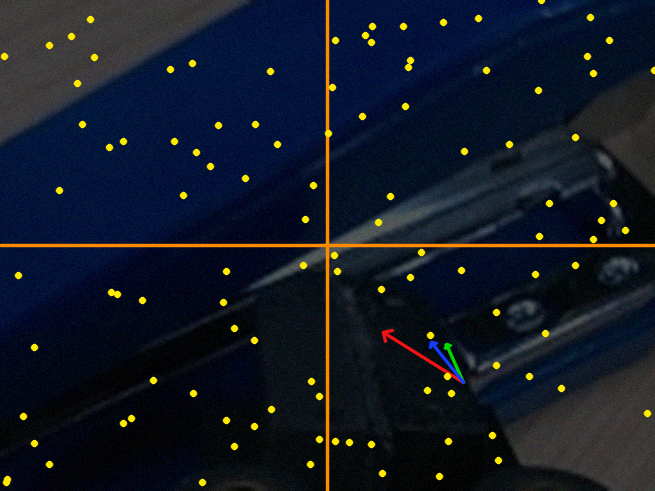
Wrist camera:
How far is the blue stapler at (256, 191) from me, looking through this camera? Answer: 0.094 m
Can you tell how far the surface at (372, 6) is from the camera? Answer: 0.105 m
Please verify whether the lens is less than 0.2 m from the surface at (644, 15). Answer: yes
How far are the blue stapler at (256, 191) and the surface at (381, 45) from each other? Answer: 0.021 m
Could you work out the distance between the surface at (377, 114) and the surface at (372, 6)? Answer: 0.014 m
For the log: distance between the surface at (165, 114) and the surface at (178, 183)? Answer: 0.009 m
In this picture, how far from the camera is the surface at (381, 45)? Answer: 0.101 m
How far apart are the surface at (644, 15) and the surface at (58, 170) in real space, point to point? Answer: 0.066 m
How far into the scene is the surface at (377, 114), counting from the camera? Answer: 0.097 m
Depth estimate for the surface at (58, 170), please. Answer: 0.097 m
